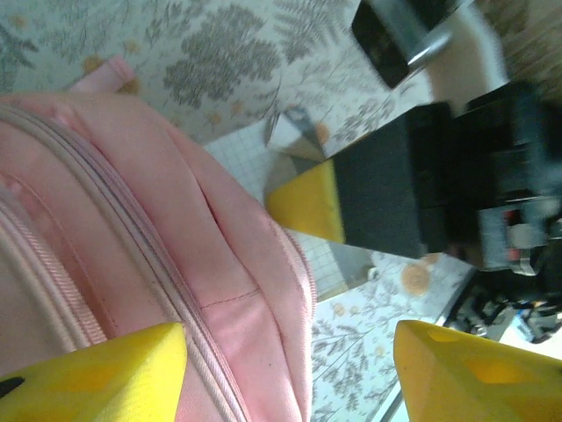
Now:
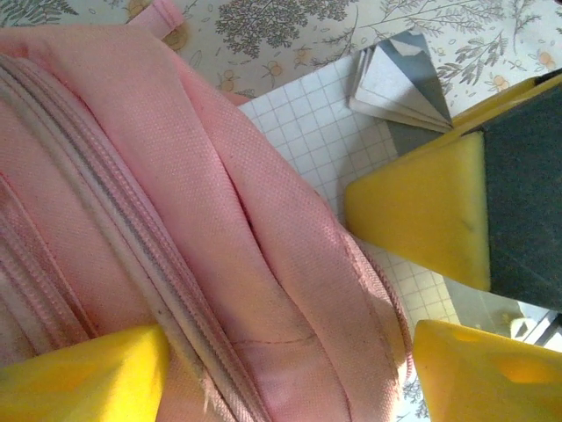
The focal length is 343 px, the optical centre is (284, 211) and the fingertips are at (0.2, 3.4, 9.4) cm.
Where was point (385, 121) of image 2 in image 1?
[289, 155]
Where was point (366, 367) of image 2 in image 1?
[290, 305]
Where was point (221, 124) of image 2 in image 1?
[196, 160]
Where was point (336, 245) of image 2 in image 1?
[269, 230]
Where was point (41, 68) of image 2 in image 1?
[66, 124]
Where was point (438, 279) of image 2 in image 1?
[322, 240]
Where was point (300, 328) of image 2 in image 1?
[249, 284]
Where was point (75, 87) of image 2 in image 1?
[92, 138]
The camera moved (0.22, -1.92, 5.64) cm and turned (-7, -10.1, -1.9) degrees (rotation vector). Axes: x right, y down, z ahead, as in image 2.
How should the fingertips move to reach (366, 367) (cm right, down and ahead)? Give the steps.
In image 1: (290, 305)
Lens distortion: small
With the camera's turn undone = (290, 305) rotated by (7, 10.1, 1.9) degrees = (348, 264)
Parallax in y = 264 - 367 = -103 px
Pixels from centre = 264 - 211 = 53 px
Depth = (focal length × move down - pixels from centre × move ahead) / parallax = (343 × (-1.92) - 53 × 5.64) / (-103) = (-658.56 - 298.92) / (-103) = -957.48 / (-103) = 9.3 cm
Right of the camera = (x - centre x) × depth / focal length = (366 - 284) × 9.3 / 343 = 2.2 cm
Down from the camera = (y - centre y) × depth / focal length = (367 - 211) × 9.3 / 343 = 4.2 cm
From the fingertips = (right, down, depth) - fingertips = (2.2, 4.2, 9.3) - (0.2, 3.4, 9.4) = (2.0, 0.8, -0.1) cm
Between the fingers? maybe
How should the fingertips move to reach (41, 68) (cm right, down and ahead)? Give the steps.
In image 1: (66, 124)
Lens distortion: small
With the camera's turn undone = (66, 124) rotated by (7, 10.1, 1.9) degrees = (140, 82)
Parallax in x = 140 - 41 = 99 px
Pixels from centre = 140 - 284 = -144 px
Depth = (focal length × move right - pixels from centre × move ahead) / parallax = (343 × 0.22 - (-144) × 5.64) / 99 = (75.46 - (-812.16)) / 99 = 887.62 / 99 = 9.0 cm
Right of the camera = (x - centre x) × depth / focal length = (41 - 284) × 9.0 / 343 = -6.4 cm
Down from the camera = (y - centre y) × depth / focal length = (68 - 211) × 9.0 / 343 = -3.8 cm
From the fingertips = (right, down, depth) - fingertips = (-6.4, -3.8, 9.0) - (0.2, 3.4, 9.4) = (-6.6, -7.2, -0.4) cm
Between the fingers? no
